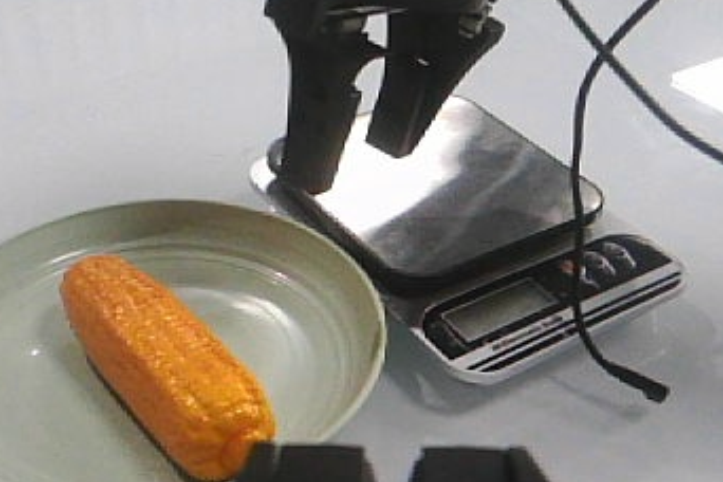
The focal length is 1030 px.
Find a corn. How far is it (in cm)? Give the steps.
Position in the image: (206, 409)
Edges: (121, 400), (205, 323)
Size in the image = √((205 − 121)² + (400 − 323)²) = 114 px
Real size ≈ 4.5 cm
Depth = focal length × real size ÷ size in the image = 1030 × 4.5 ÷ 114 = 40.7 cm
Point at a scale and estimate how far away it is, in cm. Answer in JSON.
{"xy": [459, 227], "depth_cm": 50.2}
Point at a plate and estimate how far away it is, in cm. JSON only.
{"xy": [7, 396], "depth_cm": 43.4}
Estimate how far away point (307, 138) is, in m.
0.407
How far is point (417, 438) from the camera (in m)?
0.441
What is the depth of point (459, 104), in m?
0.602
